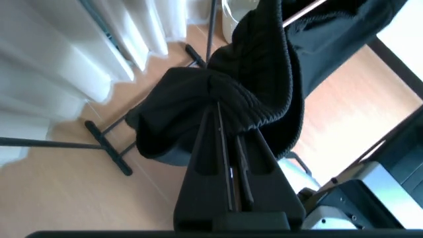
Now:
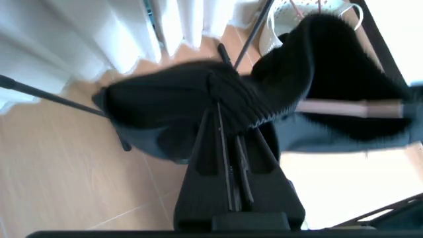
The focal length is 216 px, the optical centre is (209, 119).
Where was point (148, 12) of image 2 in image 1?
[108, 36]
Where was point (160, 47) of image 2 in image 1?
[130, 66]
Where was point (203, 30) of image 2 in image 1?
[166, 36]
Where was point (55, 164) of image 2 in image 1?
[61, 211]
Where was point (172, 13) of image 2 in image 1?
[132, 30]
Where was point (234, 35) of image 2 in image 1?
[197, 32]
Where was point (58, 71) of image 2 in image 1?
[36, 118]
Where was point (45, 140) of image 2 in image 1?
[44, 190]
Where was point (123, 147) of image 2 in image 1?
[124, 173]
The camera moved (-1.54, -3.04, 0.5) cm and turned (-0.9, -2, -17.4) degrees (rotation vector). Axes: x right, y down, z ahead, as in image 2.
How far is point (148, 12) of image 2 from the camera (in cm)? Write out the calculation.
In image 1: (108, 36)
Lens distortion: small
Without the rotation = (108, 36) rotated by (0.9, 2, 17.4) degrees = (146, 8)
Disparity in y = 8 - 12 = -4 px, too small to triangulate
Depth: about 88.6 cm
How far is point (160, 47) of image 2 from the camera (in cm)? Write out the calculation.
In image 1: (130, 66)
Lens distortion: small
Without the rotation = (130, 66) rotated by (0.9, 2, 17.4) degrees = (158, 43)
Disparity in y = 43 - 47 = -4 px, too small to triangulate
Depth: about 122.3 cm
